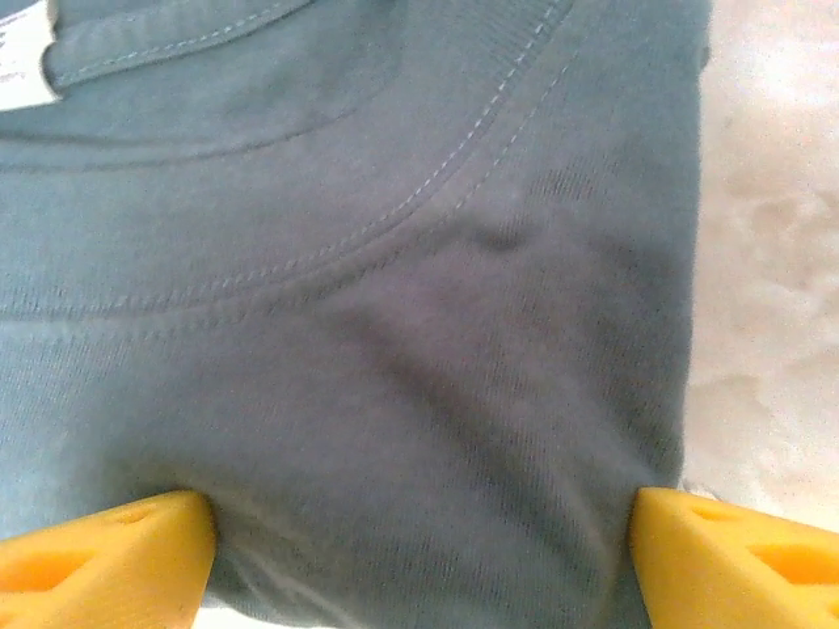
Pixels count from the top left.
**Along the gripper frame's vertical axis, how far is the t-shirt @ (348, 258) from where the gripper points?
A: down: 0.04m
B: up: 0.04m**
B: up: 0.04m

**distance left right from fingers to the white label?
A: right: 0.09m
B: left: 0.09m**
B: left: 0.09m

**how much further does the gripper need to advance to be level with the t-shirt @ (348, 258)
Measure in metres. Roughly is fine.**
0.03m

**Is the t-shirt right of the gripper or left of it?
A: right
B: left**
B: left

